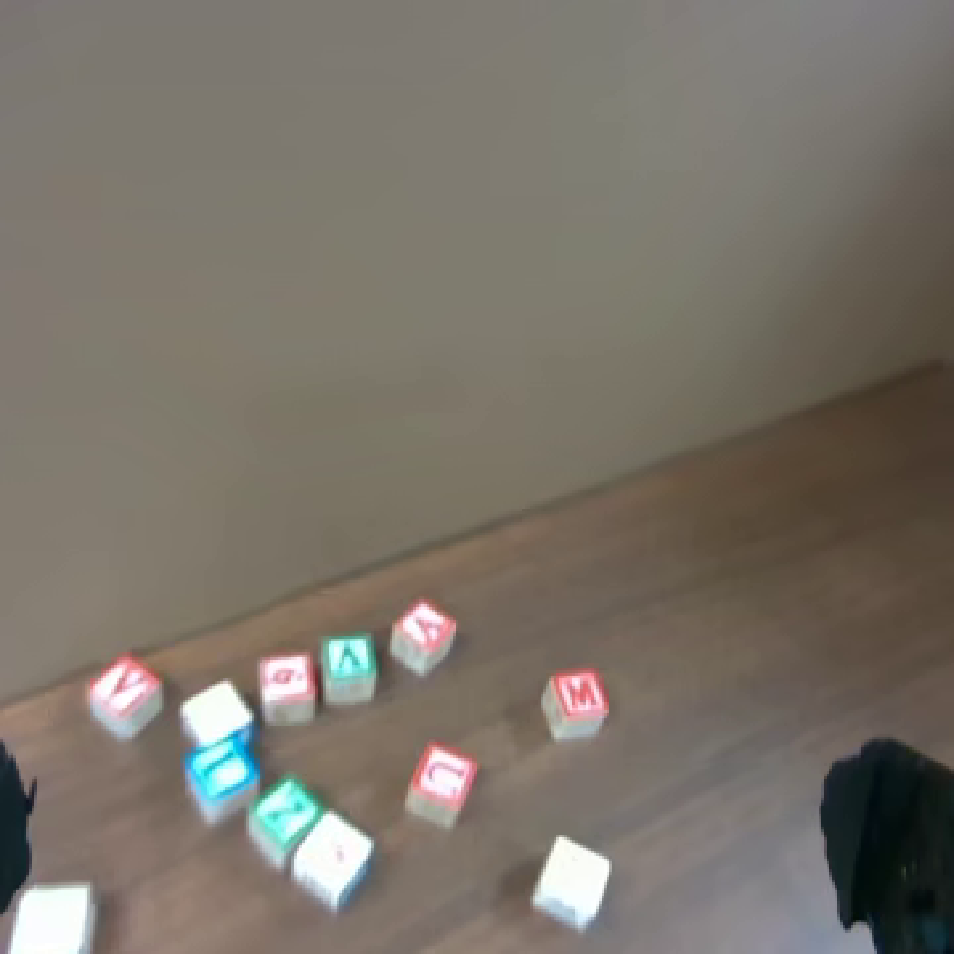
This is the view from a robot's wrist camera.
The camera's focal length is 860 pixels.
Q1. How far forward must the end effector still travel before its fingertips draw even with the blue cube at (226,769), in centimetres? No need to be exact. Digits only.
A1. 28

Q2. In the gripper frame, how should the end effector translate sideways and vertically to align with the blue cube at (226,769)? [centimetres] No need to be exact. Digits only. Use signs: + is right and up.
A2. -12, -28

